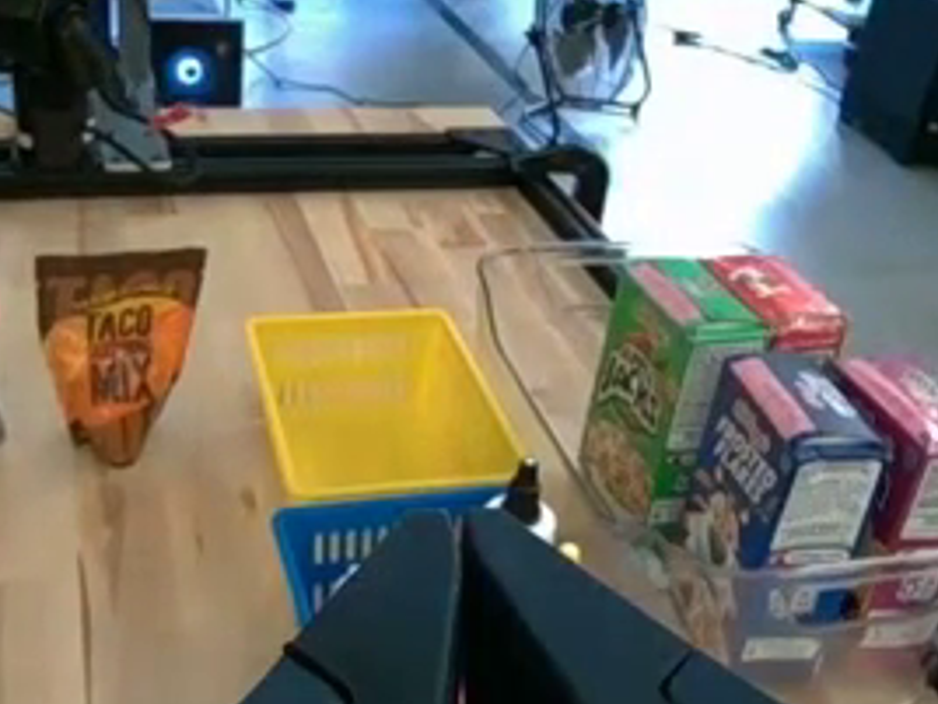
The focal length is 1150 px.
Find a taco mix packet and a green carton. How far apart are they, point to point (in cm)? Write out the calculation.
Taco mix packet: pixel (117, 299), depth ~ 54.6 cm
Green carton: pixel (684, 327), depth ~ 49.7 cm
Difference across the image ~ 25.7 cm
Depth difference = 54.6 - 49.7 = 4.9 cm
Distance = sqrt(difference across the image**2 + depth difference**2) = sqrt(25.7**2 + 4.9**2) = 26.2 cm
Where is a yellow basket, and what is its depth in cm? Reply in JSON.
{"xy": [383, 411], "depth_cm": 63.2}
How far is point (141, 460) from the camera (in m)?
0.588
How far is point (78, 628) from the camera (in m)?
0.488
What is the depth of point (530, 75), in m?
3.447
